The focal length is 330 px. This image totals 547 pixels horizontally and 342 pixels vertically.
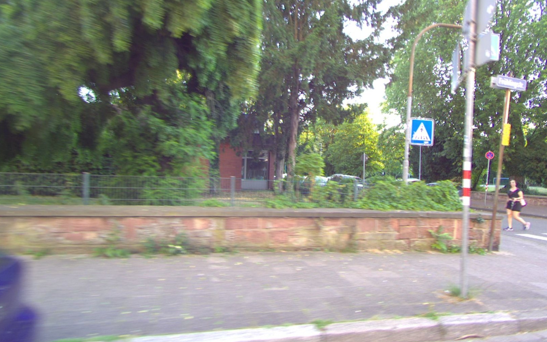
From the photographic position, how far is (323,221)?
601 centimetres

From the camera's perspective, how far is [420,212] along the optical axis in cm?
653

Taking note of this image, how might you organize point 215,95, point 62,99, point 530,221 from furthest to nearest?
point 530,221, point 215,95, point 62,99

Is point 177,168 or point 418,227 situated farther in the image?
point 177,168

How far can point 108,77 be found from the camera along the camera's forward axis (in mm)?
7299

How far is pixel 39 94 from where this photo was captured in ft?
16.4

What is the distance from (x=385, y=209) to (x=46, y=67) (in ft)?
19.7

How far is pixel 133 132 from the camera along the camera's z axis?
263 inches

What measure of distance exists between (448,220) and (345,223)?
7.21 feet

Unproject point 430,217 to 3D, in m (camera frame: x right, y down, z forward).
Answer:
(3.07, 0.88, 6.60)

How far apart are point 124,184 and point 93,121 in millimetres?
4163

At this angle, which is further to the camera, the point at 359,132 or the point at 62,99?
the point at 359,132

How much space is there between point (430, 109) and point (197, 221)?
23592 mm

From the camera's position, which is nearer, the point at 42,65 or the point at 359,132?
the point at 42,65

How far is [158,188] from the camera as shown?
6.72 meters

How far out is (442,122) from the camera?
1161 inches

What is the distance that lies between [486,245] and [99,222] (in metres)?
7.13

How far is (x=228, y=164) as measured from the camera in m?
19.1

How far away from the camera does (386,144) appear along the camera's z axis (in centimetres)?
3886

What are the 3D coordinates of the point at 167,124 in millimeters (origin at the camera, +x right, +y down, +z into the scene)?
(-2055, -855, 6396)

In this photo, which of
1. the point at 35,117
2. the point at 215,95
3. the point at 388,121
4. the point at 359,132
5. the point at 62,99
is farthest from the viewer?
the point at 359,132

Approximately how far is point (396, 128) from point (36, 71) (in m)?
39.4

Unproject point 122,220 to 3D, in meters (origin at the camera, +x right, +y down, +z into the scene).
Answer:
(-2.38, 0.74, 5.17)
